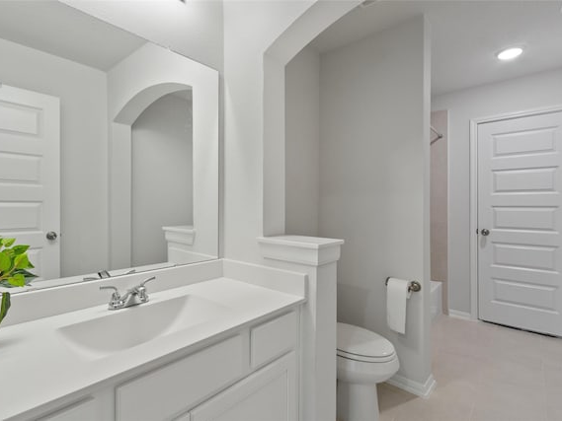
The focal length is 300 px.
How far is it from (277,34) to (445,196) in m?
2.80

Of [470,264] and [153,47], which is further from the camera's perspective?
[470,264]

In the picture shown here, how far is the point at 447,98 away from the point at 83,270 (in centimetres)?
378

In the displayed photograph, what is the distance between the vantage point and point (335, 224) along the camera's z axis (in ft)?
7.87

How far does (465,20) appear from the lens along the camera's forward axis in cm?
207

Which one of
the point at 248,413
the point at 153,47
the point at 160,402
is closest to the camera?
the point at 160,402

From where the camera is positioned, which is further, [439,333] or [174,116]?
[439,333]

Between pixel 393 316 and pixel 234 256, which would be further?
pixel 393 316

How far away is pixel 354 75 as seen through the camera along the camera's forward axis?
90.1 inches

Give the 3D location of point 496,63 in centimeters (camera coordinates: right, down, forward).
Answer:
(190, -130, 271)

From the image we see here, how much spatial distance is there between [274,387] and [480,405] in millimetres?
1531

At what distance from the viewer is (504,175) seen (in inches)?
121

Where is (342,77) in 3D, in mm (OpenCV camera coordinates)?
(476, -1041, 2359)

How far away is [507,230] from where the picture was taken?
3083 mm

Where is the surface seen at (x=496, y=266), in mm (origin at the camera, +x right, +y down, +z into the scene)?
(2203, 579, 3145)

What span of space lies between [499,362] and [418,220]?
1.47m

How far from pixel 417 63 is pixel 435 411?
2176mm

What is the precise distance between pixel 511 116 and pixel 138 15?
3.37 m

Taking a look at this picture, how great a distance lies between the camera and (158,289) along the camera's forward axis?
1384 millimetres

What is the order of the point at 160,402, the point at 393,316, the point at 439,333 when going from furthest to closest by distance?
the point at 439,333, the point at 393,316, the point at 160,402

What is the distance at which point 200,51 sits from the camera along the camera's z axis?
5.18 ft

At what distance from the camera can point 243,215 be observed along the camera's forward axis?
159 centimetres

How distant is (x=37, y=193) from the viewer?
42.5 inches
